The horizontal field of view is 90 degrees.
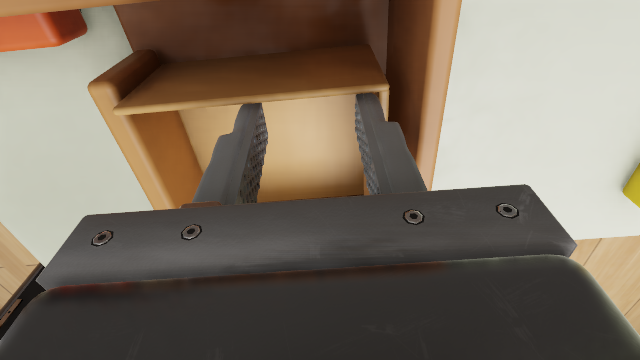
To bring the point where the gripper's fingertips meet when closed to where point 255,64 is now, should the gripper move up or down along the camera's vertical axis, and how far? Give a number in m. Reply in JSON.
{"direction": "up", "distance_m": 0.034}

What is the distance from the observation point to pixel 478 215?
0.234 feet

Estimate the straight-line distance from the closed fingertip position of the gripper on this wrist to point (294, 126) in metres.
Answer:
0.065

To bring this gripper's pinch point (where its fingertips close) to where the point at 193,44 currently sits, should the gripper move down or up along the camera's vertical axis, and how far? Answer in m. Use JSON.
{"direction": "up", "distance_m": 0.049}

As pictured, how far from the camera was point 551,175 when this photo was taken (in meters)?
0.267

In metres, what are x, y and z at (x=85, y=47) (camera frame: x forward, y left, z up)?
(0.199, 0.145, 0.082)

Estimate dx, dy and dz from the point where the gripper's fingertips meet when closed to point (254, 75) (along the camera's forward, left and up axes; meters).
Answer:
(0.008, 0.029, 0.023)

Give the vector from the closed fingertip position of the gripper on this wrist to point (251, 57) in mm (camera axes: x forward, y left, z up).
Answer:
(33, 36, 42)

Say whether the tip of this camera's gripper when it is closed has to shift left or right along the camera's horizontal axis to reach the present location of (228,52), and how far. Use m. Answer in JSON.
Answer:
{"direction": "left", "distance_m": 0.051}

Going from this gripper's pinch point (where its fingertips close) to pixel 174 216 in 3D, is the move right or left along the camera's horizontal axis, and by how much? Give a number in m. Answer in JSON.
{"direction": "left", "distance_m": 0.030}

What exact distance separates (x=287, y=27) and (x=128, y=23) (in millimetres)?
91

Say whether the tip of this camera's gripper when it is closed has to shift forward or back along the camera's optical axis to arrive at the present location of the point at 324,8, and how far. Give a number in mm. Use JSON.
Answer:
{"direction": "forward", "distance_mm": 22}

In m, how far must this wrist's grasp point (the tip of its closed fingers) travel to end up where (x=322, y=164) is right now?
0.086

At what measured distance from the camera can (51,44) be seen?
0.554 ft

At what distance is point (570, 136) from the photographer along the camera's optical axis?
9.61 inches

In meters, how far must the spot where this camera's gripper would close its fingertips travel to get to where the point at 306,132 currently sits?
0.067

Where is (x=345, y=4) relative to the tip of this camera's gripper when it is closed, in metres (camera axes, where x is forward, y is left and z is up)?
(0.021, -0.019, 0.067)

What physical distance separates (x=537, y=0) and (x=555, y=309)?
0.668ft

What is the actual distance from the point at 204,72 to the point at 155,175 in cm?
6.5

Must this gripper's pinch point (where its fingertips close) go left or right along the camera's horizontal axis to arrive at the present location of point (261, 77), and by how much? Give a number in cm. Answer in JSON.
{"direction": "left", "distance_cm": 2.5}
